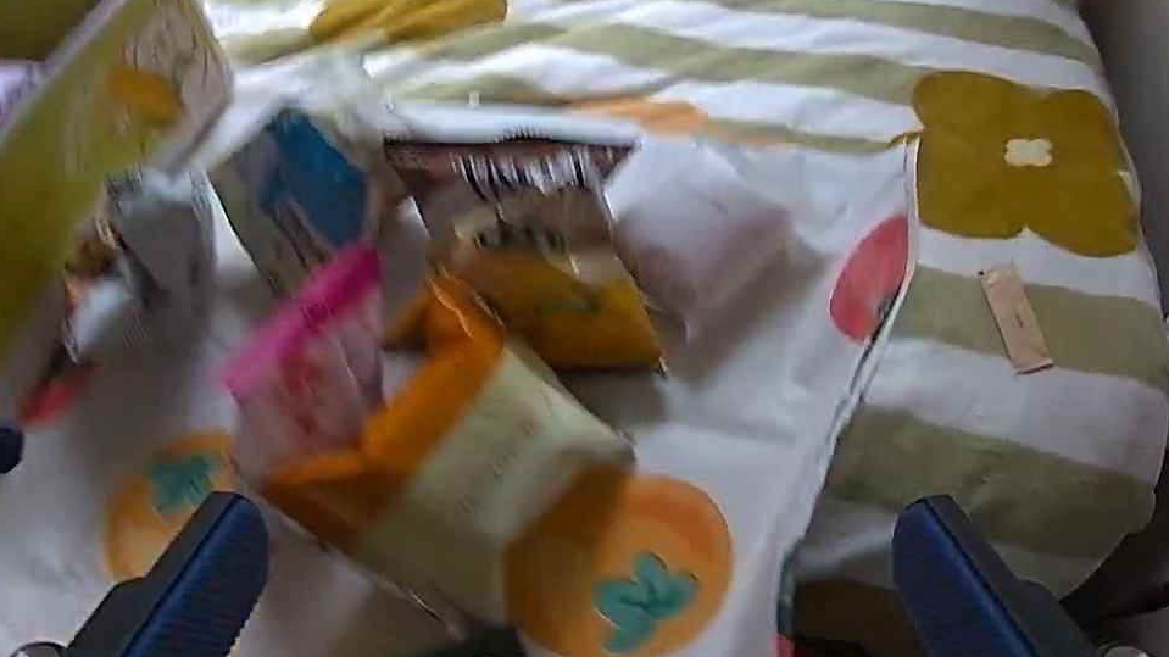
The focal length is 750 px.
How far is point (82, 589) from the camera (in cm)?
27.1
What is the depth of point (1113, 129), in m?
0.606
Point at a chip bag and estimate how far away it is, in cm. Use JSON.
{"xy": [480, 441], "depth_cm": 24.0}
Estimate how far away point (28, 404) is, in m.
0.332
